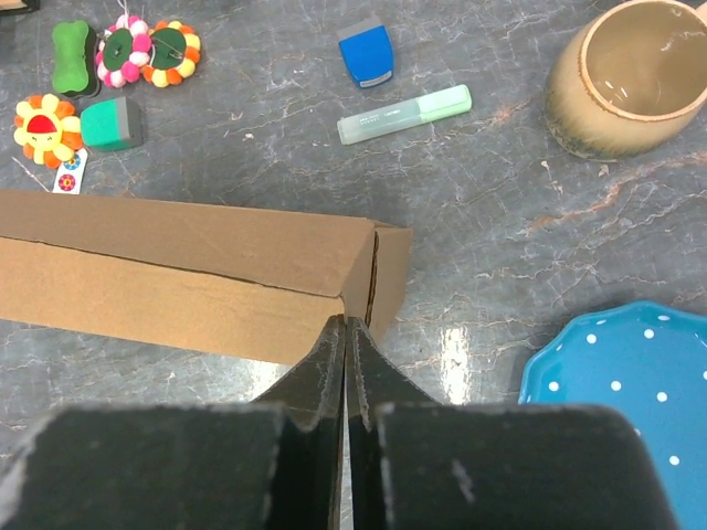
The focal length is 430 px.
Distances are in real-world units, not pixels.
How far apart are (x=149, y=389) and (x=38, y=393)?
117 millimetres

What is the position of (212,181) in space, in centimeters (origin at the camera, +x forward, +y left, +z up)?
(40.7, 13.1, 8.0)

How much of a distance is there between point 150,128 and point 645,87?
439mm

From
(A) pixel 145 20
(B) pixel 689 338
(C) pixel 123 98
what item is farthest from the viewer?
(A) pixel 145 20

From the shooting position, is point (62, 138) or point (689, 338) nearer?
point (689, 338)

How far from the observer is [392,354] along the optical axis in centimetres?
37.1

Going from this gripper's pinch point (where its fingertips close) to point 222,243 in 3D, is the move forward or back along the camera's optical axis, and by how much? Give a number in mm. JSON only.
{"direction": "forward", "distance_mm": 46}

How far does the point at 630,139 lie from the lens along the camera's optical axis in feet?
0.95

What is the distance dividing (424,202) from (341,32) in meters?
0.17

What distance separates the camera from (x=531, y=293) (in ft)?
1.18

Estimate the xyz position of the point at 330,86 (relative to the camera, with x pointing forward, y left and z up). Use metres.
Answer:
(0.400, 0.019, 0.167)

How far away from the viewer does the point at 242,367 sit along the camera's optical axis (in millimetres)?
388

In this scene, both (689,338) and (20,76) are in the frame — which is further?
(20,76)

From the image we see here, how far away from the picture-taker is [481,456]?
0.03 m

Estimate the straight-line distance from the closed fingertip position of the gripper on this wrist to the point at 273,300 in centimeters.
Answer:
3.6

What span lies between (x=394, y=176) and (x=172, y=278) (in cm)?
24.8

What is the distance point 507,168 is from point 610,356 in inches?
6.84

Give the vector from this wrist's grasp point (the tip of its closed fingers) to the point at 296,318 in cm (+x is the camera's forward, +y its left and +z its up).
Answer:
(2.0, 2.0, 0.0)

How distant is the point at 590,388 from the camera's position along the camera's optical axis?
1.109 feet

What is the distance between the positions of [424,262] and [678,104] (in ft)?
0.69

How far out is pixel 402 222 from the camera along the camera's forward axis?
0.38m

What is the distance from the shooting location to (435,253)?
1.225ft

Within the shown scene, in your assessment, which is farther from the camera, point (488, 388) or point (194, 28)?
point (194, 28)

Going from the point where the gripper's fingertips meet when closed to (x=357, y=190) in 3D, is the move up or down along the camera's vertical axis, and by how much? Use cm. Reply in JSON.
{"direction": "up", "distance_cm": 8.8}

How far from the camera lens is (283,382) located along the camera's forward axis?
90mm

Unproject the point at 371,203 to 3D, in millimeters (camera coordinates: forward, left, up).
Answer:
(385, -18, 55)

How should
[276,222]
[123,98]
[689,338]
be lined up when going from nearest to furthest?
1. [276,222]
2. [689,338]
3. [123,98]
